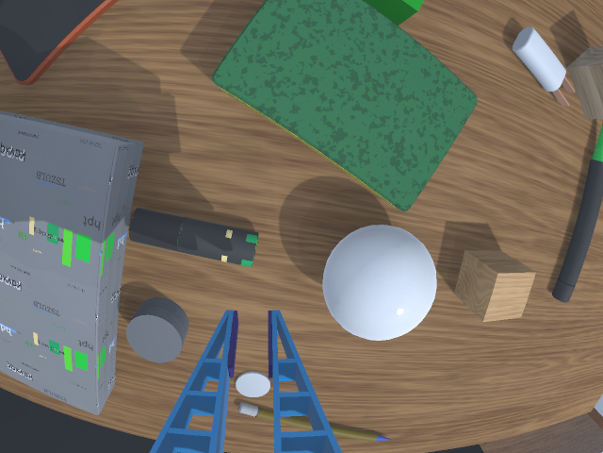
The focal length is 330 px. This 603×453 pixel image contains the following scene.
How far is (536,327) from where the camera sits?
224 mm

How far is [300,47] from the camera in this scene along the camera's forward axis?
0.386 ft

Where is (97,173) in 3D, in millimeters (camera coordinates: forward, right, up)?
(126, -89, 24)

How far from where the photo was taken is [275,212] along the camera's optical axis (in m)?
0.175

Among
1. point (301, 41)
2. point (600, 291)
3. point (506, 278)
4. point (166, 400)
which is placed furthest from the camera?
point (600, 291)

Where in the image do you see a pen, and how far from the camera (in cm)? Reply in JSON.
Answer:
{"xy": [306, 424], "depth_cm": 21.4}

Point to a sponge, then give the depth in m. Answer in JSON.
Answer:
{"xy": [350, 91], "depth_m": 0.125}

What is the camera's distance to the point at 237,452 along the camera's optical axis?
0.228m

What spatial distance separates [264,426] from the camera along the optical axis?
22.0 centimetres

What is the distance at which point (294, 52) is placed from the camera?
0.118m

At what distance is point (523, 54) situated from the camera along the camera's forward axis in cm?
15.2

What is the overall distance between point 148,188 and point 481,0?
226 millimetres

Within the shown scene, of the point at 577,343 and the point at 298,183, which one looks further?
the point at 577,343

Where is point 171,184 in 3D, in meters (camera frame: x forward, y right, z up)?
(0.164, -0.068, 0.022)

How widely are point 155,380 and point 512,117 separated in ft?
0.956

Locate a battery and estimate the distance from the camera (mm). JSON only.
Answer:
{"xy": [193, 237], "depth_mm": 155}

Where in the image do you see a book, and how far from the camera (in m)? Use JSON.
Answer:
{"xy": [40, 248], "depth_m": 0.131}

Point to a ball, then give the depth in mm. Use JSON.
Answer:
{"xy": [380, 282], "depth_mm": 133}

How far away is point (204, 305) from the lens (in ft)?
0.609

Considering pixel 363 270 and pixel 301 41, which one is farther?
pixel 363 270

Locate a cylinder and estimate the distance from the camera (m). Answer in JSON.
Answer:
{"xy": [157, 329], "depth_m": 0.165}

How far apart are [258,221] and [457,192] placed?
0.116m

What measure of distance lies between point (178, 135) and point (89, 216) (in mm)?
60
